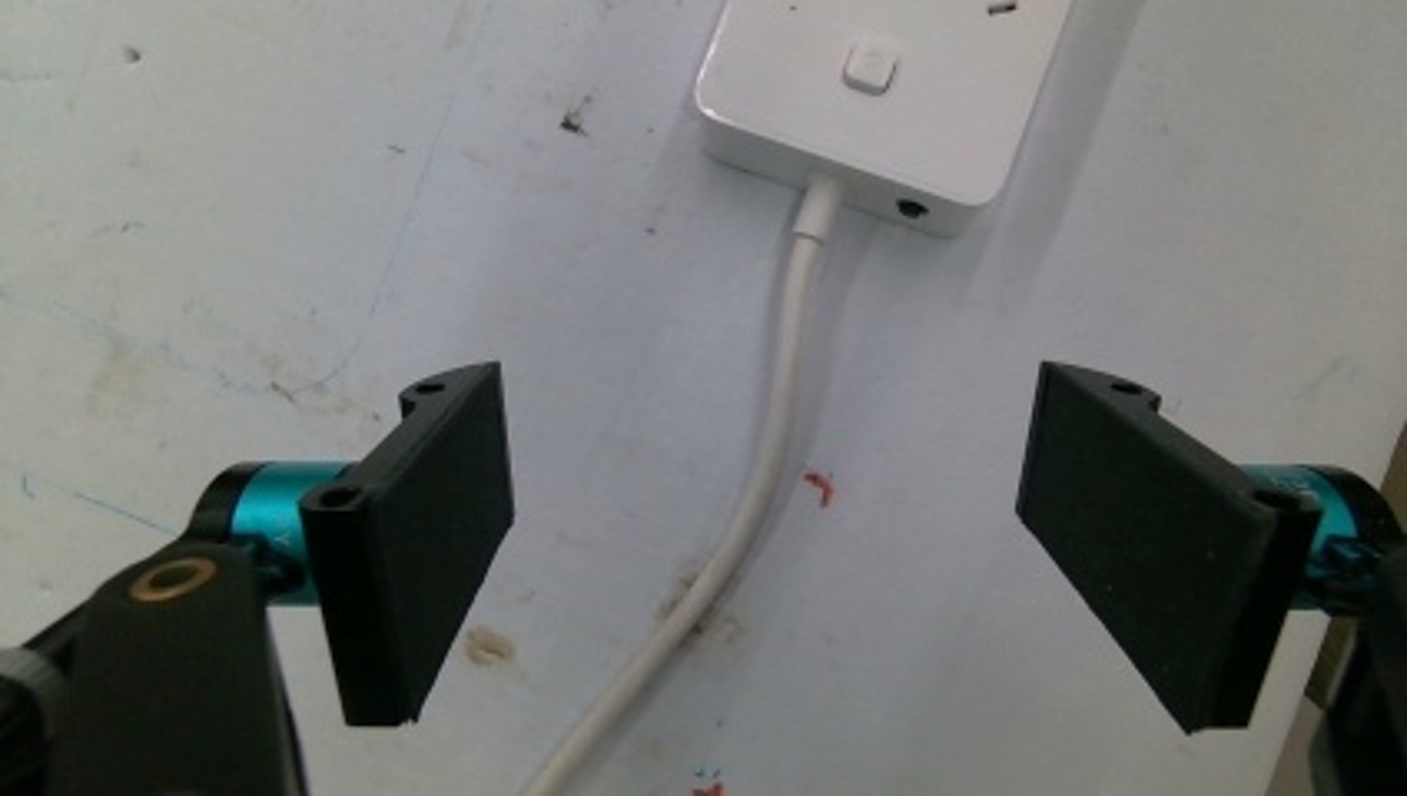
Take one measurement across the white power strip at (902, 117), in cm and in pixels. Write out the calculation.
Physical size ≈ 8.4 cm
Endpoints: (705, 117), (1027, 117)
Size in the image = 1027 - 705 = 322 px
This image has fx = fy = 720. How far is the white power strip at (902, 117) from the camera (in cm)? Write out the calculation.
Depth = focal length · physical size / size in the image = 720 · 8.4 / 322 = 18.8 cm
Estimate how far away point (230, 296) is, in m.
0.233
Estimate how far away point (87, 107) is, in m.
0.242
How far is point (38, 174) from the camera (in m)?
0.242
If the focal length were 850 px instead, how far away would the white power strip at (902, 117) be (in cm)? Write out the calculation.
Depth = focal length · physical size / size in the image = 850 · 8.4 / 322 = 22.2 cm
